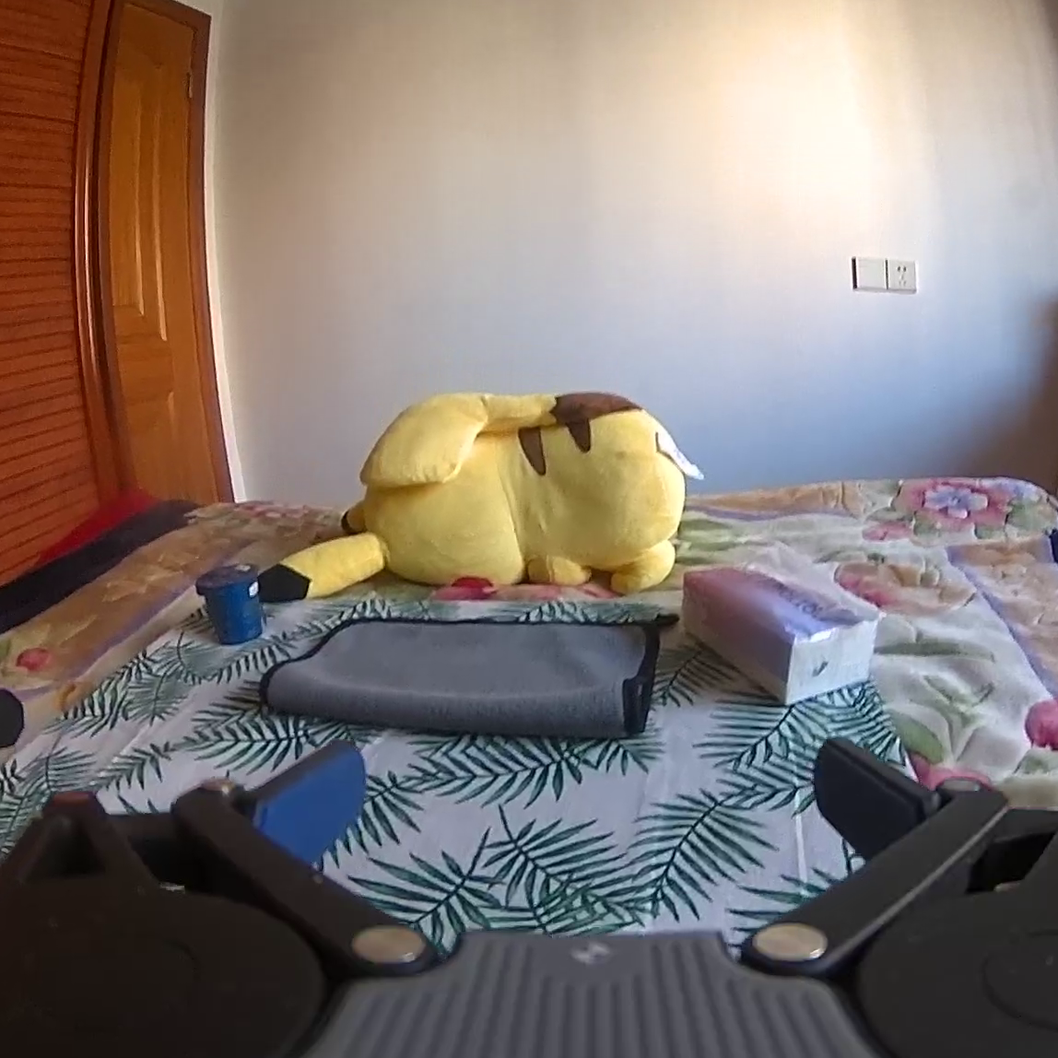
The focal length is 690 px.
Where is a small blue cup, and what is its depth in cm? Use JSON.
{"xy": [229, 589], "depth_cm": 59.1}
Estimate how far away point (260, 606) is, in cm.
62.8
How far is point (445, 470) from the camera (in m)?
0.737
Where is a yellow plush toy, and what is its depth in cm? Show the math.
Pixel: (499, 488)
Edges: (477, 395), (482, 578)
Apparent size = √((482 - 477)² + (578 - 395)²) = 183 px
Actual size ≈ 21.5 cm
Depth = focal length · actual size / apparent size = 690 · 21.5 / 183 = 81.1 cm
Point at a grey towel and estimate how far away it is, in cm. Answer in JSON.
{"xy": [439, 676], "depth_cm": 52.2}
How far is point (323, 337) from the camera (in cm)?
176.6
